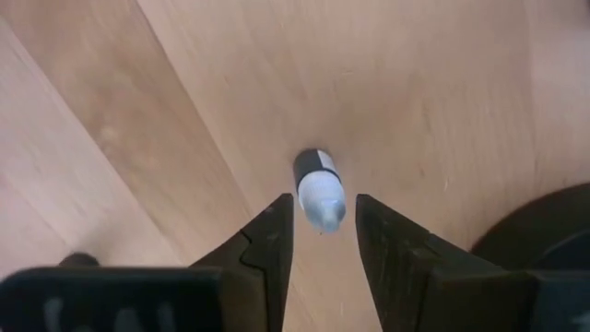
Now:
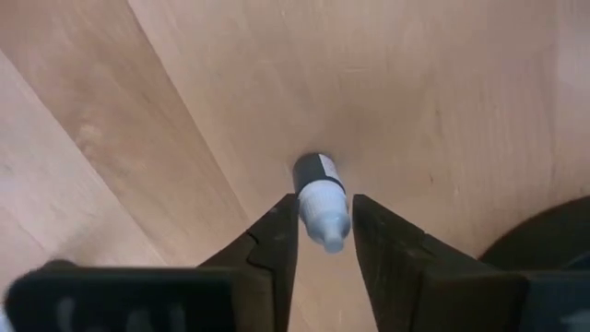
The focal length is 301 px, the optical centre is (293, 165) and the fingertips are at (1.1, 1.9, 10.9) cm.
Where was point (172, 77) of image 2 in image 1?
[185, 84]
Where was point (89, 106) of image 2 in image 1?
[110, 110]
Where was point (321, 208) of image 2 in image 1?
[318, 195]
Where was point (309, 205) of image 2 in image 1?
[307, 192]
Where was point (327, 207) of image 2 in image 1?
[324, 194]
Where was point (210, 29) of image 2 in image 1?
[218, 40]
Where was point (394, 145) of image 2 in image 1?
[386, 140]
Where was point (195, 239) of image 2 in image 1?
[203, 230]
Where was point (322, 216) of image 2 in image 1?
[318, 201]
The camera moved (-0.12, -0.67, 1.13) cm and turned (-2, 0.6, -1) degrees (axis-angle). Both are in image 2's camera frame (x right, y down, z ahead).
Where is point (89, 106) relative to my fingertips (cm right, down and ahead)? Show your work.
Match in image 1: (110, 110)
Lens distortion: small
Corrected for the turn = (110, 110) rotated by (2, -0.6, 1) degrees = (105, 95)
Disparity in x = 105 - 89 = 16 px
Pixels from centre = 105 - 293 = -188 px
Depth = (focal length * move right - pixels from centre * move ahead) / disparity = (301 * (-0.12) - (-188) * 1.13) / 16 = (-36.12 - (-212.44)) / 16 = 176.32 / 16 = 11.0 cm
Right of the camera = (x - centre x) * depth / focal length = (89 - 293) * 11.0 / 301 = -7.5 cm
Down from the camera = (y - centre y) * depth / focal length = (106 - 165) * 11.0 / 301 = -2.2 cm
Offset = (right, down, depth) - fingertips = (-7.5, -2.2, 11.0) - (1.1, 1.9, 10.9) = (-8.6, -4.1, 0.1) cm
Between the fingers? no
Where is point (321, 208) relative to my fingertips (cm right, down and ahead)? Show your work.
Match in image 1: (318, 195)
Lens distortion: small
Corrected for the turn = (318, 195) rotated by (2, -0.6, 1) degrees = (314, 185)
Disparity in y = 185 - 208 = -23 px
Pixels from centre = 185 - 165 = 20 px
Depth = (focal length * move down - pixels from centre * move ahead) / disparity = (301 * (-0.67) - 20 * 1.13) / (-23) = (-201.67 - 22.6) / (-23) = -224.27 / (-23) = 9.8 cm
Right of the camera = (x - centre x) * depth / focal length = (321 - 293) * 9.8 / 301 = 0.9 cm
Down from the camera = (y - centre y) * depth / focal length = (208 - 165) * 9.8 / 301 = 1.4 cm
Offset = (right, down, depth) - fingertips = (0.9, 1.4, 9.8) - (1.1, 1.9, 10.9) = (-0.2, -0.5, -1.1) cm
Between the fingers? yes
